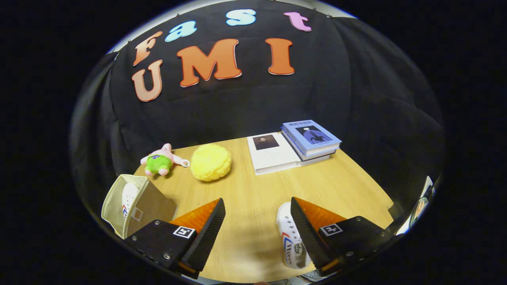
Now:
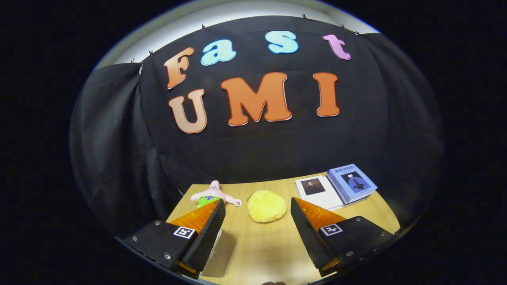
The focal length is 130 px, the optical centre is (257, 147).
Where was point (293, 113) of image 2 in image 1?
[243, 71]
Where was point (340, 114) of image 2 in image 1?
[295, 74]
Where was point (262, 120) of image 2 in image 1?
[211, 79]
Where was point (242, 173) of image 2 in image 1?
[195, 137]
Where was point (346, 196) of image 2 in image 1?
[302, 148]
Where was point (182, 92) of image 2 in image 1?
[144, 65]
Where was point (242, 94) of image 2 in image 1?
[194, 59]
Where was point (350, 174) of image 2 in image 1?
[306, 127]
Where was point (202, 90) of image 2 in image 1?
[160, 60]
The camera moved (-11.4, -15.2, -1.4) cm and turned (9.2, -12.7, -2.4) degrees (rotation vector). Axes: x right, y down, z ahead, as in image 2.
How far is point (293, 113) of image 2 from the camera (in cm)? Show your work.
Same point in image 1: (243, 71)
Lens distortion: too large to triangulate
Depth ≈ 66.0 cm
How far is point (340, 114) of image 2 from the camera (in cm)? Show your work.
Same point in image 1: (295, 74)
Lens distortion: too large to triangulate
Depth ≈ 62.7 cm
